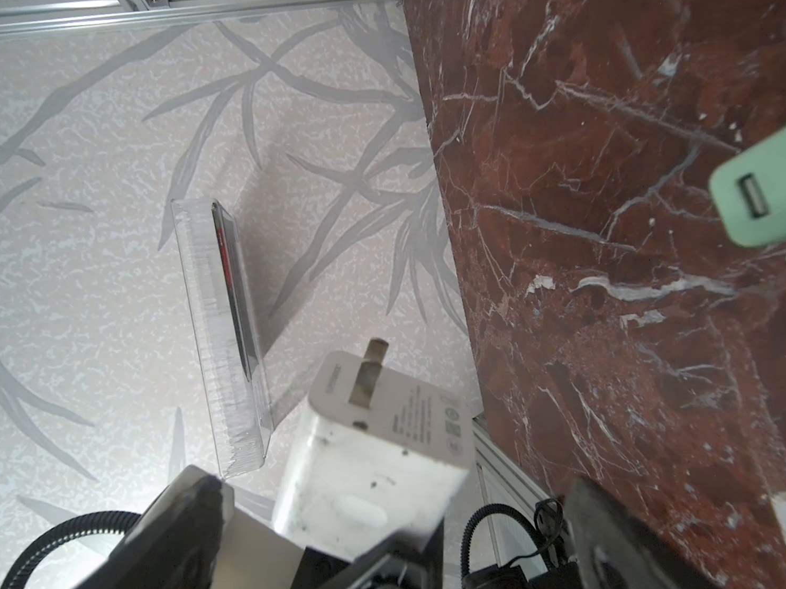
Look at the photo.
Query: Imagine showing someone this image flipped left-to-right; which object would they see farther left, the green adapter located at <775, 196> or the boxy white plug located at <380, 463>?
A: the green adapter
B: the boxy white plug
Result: A
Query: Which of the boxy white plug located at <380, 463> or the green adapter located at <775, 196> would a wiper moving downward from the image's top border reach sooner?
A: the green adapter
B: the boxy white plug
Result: A
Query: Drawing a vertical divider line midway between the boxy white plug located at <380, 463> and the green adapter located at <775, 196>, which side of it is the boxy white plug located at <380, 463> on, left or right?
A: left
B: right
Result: A
